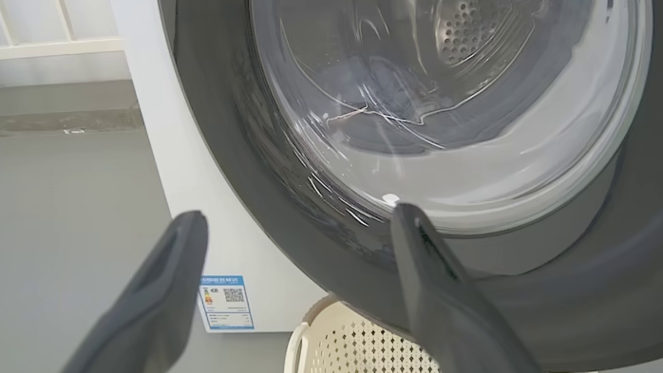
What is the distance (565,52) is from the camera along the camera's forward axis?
1.386 feet

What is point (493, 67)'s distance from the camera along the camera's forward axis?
1.468 feet

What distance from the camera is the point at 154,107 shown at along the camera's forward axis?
0.47 m

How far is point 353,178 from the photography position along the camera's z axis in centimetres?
48.1

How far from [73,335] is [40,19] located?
807 mm

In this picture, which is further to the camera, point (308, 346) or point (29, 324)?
point (29, 324)

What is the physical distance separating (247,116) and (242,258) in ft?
0.67

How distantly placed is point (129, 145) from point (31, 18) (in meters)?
0.39

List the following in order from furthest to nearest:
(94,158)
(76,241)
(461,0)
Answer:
(94,158)
(76,241)
(461,0)

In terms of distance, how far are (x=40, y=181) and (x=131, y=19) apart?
73.0 centimetres

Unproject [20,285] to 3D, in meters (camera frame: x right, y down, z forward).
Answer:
(-0.500, 0.160, 0.736)

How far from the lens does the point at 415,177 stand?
483mm

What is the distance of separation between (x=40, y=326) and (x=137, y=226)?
22.7 cm

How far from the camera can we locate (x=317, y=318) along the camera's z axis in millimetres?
533

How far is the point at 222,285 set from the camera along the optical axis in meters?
0.60

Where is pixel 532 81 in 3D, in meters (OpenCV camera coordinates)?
(0.193, -0.102, 0.444)

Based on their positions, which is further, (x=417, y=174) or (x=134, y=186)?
(x=134, y=186)

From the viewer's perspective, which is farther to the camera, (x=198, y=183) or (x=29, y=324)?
(x=29, y=324)

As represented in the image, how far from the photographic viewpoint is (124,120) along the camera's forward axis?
1116 millimetres

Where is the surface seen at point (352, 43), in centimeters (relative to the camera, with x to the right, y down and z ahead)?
(2.1, -13.9, 43.8)

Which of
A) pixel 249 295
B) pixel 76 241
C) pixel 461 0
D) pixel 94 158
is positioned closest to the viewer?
pixel 461 0

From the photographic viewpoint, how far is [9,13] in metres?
1.04

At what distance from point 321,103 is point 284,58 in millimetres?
60
